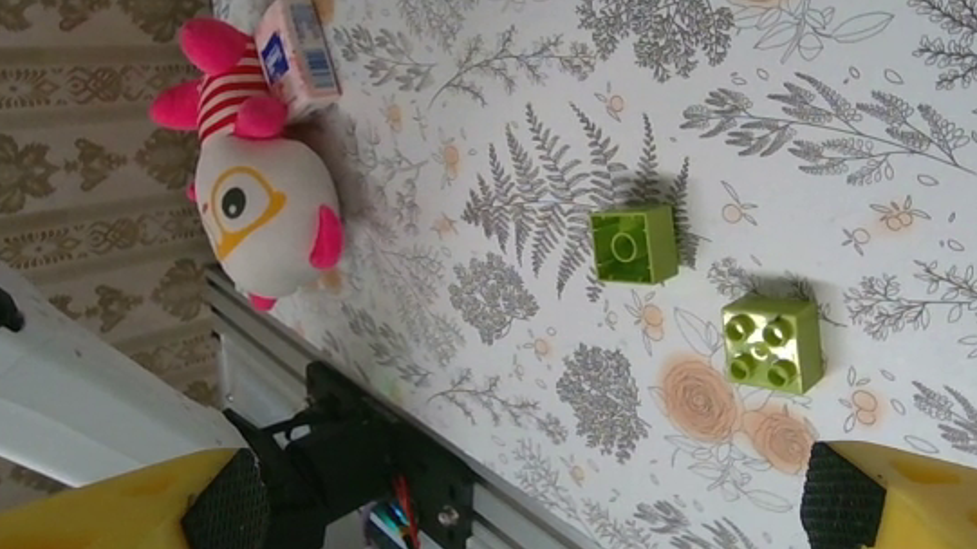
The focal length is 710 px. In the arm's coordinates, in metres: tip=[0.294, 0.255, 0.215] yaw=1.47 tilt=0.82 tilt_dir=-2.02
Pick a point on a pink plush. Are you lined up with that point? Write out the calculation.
Pink plush: pixel (260, 192)
Where the gripper would land if it went straight down: (963, 228)
Offset right in the picture ≈ -0.382 m
Offset up in the picture ≈ -0.019 m (measured parallel to the ground, though from here the point appears above the landing spot)
Picture right, in the arm's axes = (cos(yaw), sin(yaw)) = (cos(1.47), sin(1.47)) = (0.101, 0.995)
Picture up, in the arm's axes = (-sin(yaw), cos(yaw)) = (-0.995, 0.101)
Move = offset right × picture right + offset up × picture up = -0.382 × (0.101, 0.995) + (-0.019) × (-0.995, 0.101) = (-0.020, -0.382) m
Target = tip + move = (0.294, 0.255) + (-0.020, -0.382) = (0.274, -0.127) m
Length of the move = √((-0.020)² + (-0.382)²) = 0.383 m
Lined up (within 0.02 m)? 0.383 ≥ 0.02, so no
